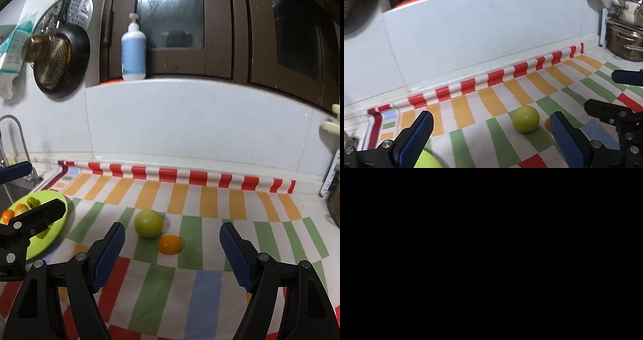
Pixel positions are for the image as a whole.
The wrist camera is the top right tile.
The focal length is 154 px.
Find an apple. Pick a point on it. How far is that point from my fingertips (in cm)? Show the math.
Where the fingertips would meet: at (491, 109), depth ≈ 13.1 cm
Apple: at (525, 119), depth ≈ 24.7 cm
Forward = object depth − fingertip depth = 24.7 − 13.1 = 11.6 cm
Right of the fingertips ≈ 5.9 cm
Down from the fingertips ≈ 4.9 cm
Total distance = √(forward² + right² + down²) = √(11.6² + 5.9² + 4.9²) = 13.9 cm
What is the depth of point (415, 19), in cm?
29.4
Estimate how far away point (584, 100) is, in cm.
29.8
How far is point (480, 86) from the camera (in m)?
0.40
